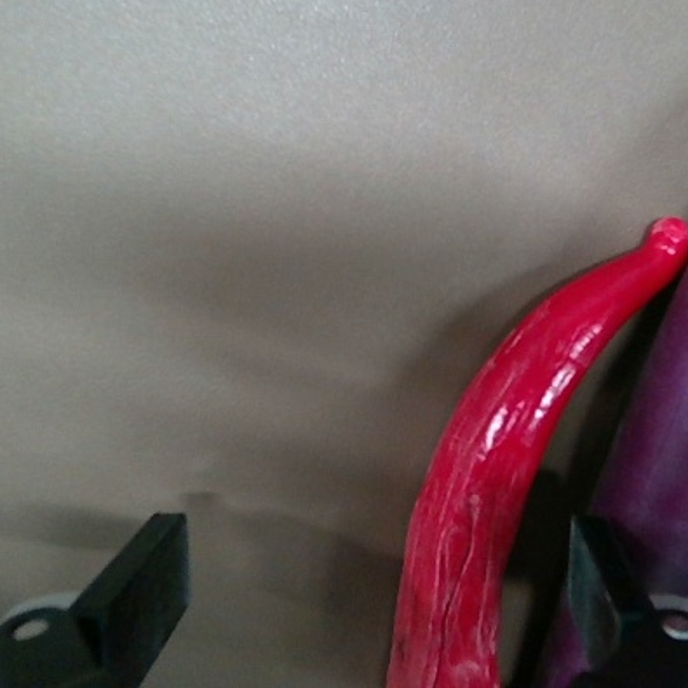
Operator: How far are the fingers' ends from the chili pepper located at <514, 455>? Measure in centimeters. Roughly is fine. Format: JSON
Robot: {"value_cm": 4}
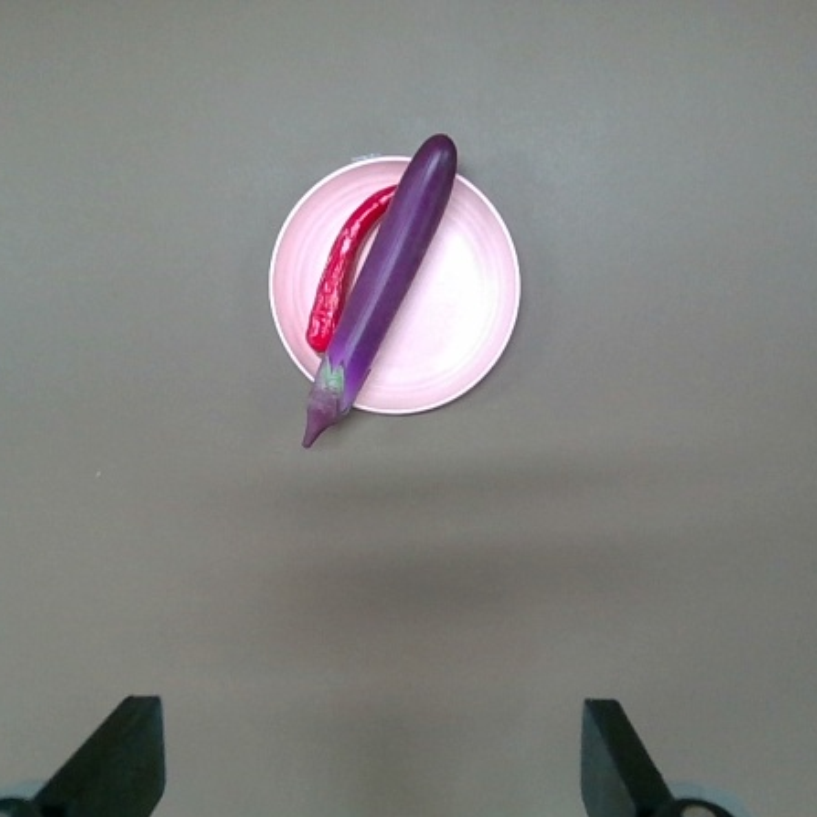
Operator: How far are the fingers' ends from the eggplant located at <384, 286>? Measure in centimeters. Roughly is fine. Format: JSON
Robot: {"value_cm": 41}
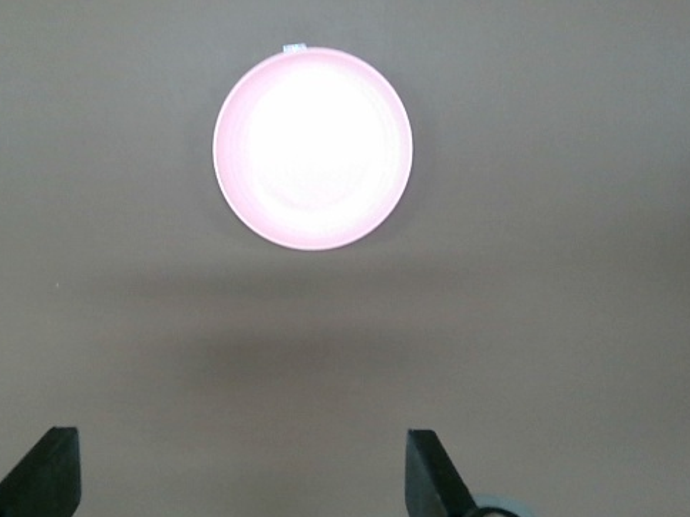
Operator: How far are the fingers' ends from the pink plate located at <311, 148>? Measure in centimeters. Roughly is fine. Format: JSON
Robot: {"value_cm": 43}
